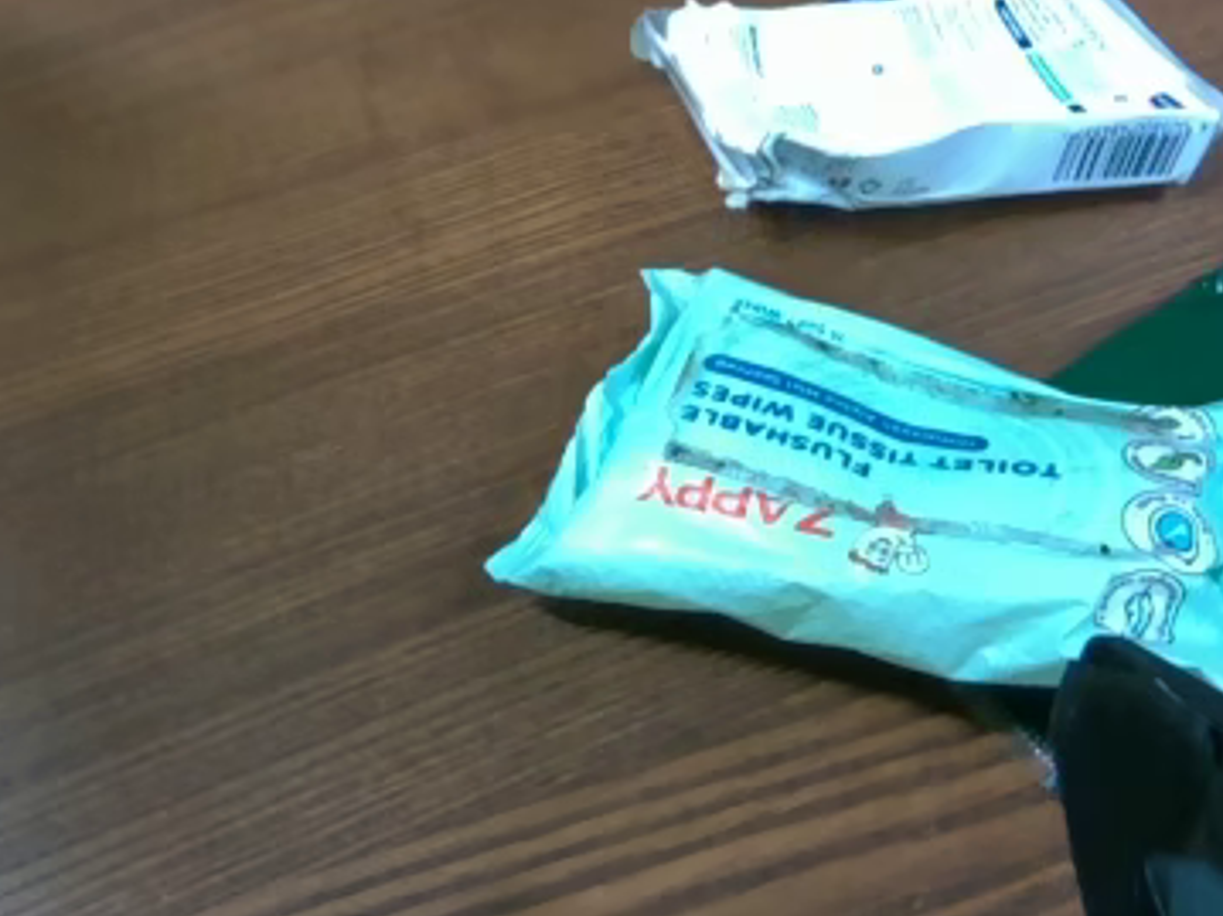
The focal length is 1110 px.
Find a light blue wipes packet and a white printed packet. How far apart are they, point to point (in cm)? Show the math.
Light blue wipes packet: pixel (829, 485), depth ≈ 18.3 cm
White printed packet: pixel (976, 83), depth ≈ 26.1 cm
Offset across the image ≈ 10.1 cm
Depth offset = 26.1 − 18.3 = 7.8 cm
Distance = √(offset across the image² + depth offset²) = √(10.1² + 7.8²) = 12.8 cm
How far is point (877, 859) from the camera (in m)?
0.177
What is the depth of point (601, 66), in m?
0.315
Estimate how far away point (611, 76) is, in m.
0.311
